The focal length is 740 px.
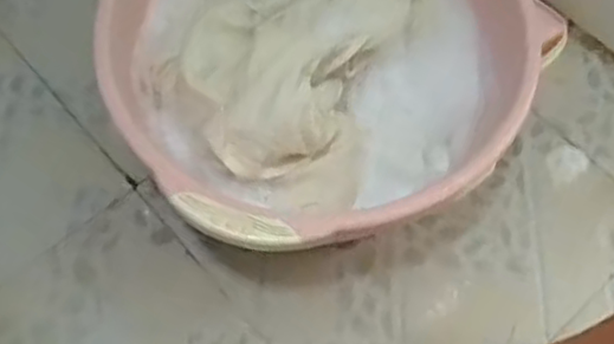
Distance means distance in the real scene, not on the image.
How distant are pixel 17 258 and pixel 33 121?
0.13 metres

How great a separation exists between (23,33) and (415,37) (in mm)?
354

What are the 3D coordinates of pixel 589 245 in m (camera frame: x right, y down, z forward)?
(0.223, 0.058, 0.592)

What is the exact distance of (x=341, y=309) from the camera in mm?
562

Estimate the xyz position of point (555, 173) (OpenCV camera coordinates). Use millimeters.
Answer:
(207, 1, 623)

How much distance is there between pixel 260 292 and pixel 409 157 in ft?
0.50

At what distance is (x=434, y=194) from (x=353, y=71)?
0.15 metres

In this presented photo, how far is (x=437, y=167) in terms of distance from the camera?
0.56 meters

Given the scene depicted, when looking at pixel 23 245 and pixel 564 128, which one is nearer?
pixel 23 245

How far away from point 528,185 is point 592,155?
67 mm

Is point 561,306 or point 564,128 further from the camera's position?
point 564,128

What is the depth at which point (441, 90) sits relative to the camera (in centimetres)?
58.7

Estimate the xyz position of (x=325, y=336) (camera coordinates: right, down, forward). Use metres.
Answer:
(0.014, 0.121, 0.554)

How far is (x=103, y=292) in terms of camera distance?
561 mm

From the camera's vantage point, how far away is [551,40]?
25.45 inches

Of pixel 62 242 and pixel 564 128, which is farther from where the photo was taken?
pixel 564 128

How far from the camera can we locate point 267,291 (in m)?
0.57

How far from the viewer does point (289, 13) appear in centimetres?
55.5

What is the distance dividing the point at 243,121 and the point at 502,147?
0.568 feet

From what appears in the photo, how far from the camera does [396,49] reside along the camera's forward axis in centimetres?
57.3

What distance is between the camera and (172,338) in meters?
0.55
